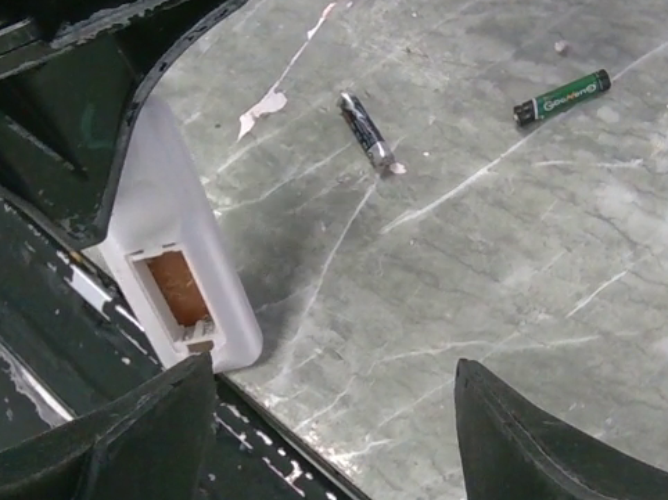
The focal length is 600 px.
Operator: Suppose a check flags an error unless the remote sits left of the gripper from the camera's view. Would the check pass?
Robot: yes
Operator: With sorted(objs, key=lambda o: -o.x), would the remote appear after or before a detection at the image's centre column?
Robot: after
